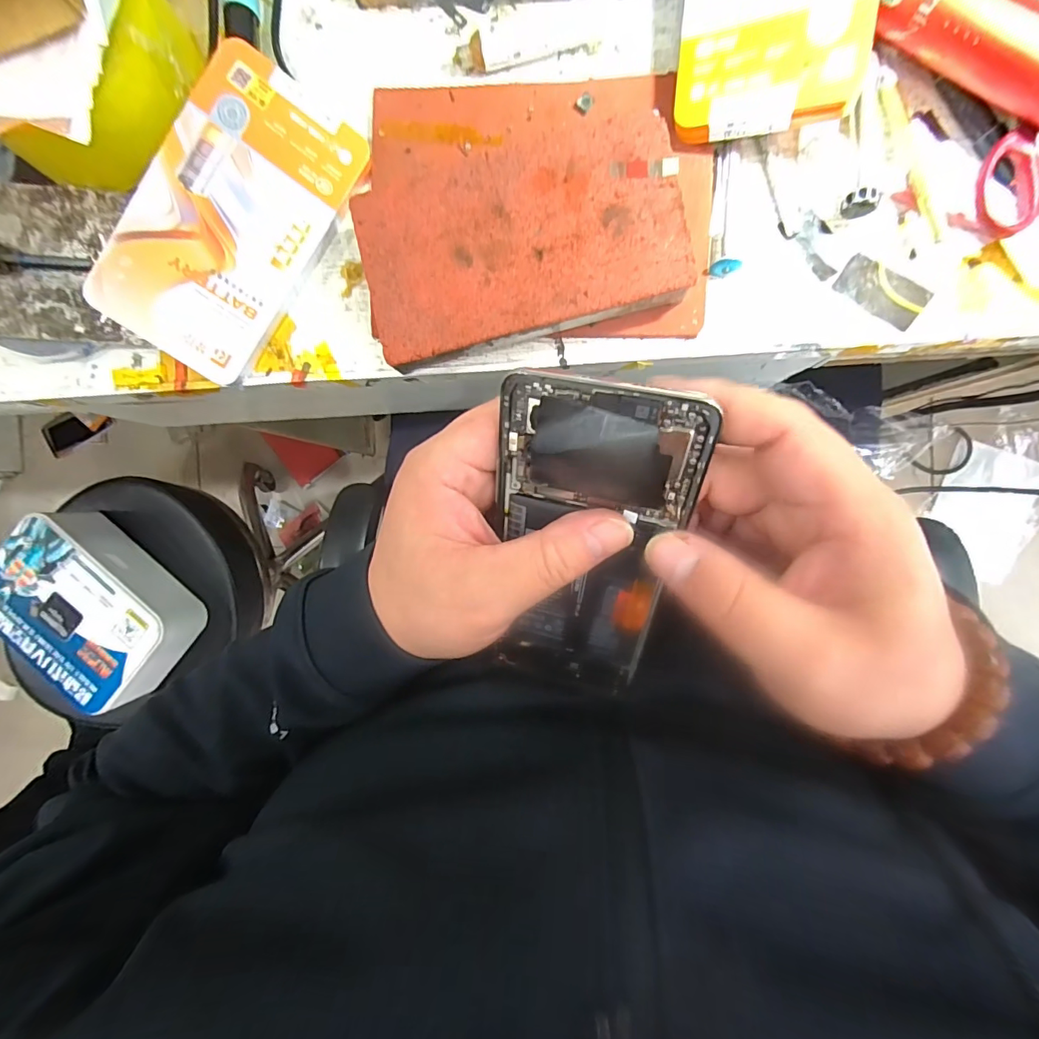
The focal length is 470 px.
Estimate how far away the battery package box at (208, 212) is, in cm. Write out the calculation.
Edge pixels: (295, 81), (145, 342)
Actual size across the line of sight ≈ 17.5 cm
Size in the image = √((295 - 145)² + (342 - 81)²) = 301 px
Depth = focal length × actual size / size in the image = 470 × 17.5 / 301 = 27.3 cm
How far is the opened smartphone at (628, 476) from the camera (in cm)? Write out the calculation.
Edge pixels: (606, 381), (606, 689)
Actual size across the line of sight ≈ 13.0 cm
Size in the image = 689 - 381 = 308 px
Depth = focal length × actual size / size in the image = 470 × 13.0 / 308 = 19.8 cm
